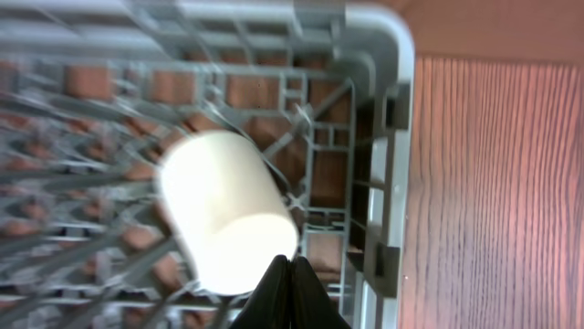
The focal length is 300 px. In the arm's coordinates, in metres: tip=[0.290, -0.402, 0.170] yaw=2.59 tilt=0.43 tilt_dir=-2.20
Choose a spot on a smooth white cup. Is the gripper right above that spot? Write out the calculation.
Smooth white cup: pixel (227, 215)
Spot straight below the gripper: (285, 228)
Offset right in the image ≈ -0.029 m
Offset up in the image ≈ 0.008 m
Image right, in the arm's axes = (cos(yaw), sin(yaw)) = (cos(2.59), sin(2.59)) = (-0.852, 0.524)
Image up, in the arm's axes = (-sin(yaw), cos(yaw)) = (-0.524, -0.852)
Move = offset right × image right + offset up × image up = -0.029 × (-0.852, 0.524) + 0.008 × (-0.524, -0.852) = (0.021, -0.022) m
Goal = tip + move = (0.290, -0.402) + (0.021, -0.022) = (0.311, -0.424) m
Length of the move = √(0.021² + (-0.022)²) = 0.030 m
Lined up (within 0.02 m)? 0.030 ≥ 0.02, so no
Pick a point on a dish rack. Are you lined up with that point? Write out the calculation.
Dish rack: pixel (383, 137)
Spot straight below the gripper: (285, 228)
Offset right in the image ≈ 0.062 m
Offset up in the image ≈ 0.052 m
Image right, in the arm's axes = (cos(yaw), sin(yaw)) = (cos(2.59), sin(2.59)) = (-0.852, 0.524)
Image up, in the arm's axes = (-sin(yaw), cos(yaw)) = (-0.524, -0.852)
Move = offset right × image right + offset up × image up = 0.062 × (-0.852, 0.524) + 0.052 × (-0.524, -0.852) = (-0.080, -0.012) m
Goal = tip + move = (0.290, -0.402) + (-0.080, -0.012) = (0.210, -0.414) m
Length of the move = √((-0.080)² + (-0.012)²) = 0.081 m
Lined up (within 0.02 m)? 0.081 ≥ 0.02, so no
